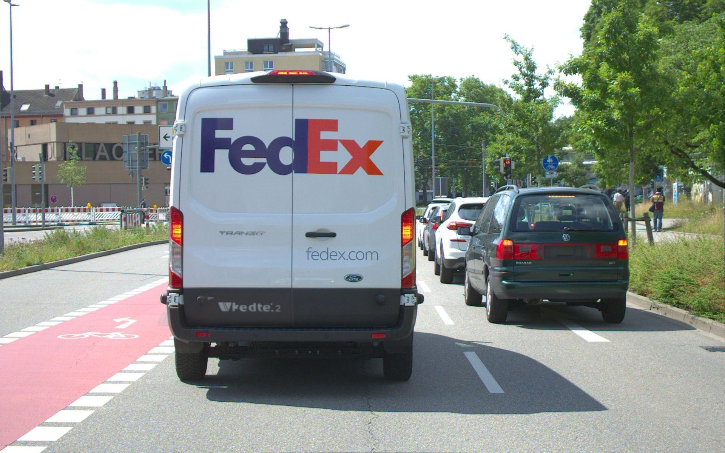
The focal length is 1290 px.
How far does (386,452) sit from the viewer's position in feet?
26.3

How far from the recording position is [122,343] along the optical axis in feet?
45.6

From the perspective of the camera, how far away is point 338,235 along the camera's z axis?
9.86 meters

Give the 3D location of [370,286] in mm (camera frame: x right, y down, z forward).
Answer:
(83, 491, 9848)

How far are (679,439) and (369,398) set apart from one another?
8.71ft

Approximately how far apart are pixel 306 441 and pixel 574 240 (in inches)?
312

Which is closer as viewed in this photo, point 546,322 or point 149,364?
point 149,364

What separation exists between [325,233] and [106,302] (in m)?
10.3

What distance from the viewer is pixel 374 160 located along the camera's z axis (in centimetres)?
993

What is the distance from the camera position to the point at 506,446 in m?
8.16

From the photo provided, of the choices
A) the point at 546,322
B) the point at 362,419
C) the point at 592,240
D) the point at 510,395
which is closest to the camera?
the point at 362,419

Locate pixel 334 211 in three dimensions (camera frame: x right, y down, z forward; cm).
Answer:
(-19, -8, 987)

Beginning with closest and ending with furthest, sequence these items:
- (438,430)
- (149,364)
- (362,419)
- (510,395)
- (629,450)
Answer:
(629,450) < (438,430) < (362,419) < (510,395) < (149,364)

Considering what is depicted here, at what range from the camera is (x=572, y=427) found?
8970 millimetres

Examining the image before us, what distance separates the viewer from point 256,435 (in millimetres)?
8505

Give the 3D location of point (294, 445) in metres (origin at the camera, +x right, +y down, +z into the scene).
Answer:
(-0.42, 1.42, 8.26)

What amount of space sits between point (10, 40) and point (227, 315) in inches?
826

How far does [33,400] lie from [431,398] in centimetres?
308

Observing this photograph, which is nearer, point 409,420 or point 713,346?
point 409,420

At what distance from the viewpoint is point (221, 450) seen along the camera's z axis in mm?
8028

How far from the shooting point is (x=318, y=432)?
8618mm

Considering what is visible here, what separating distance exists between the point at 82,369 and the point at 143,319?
16.6 feet

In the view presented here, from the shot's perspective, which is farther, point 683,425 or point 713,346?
point 713,346
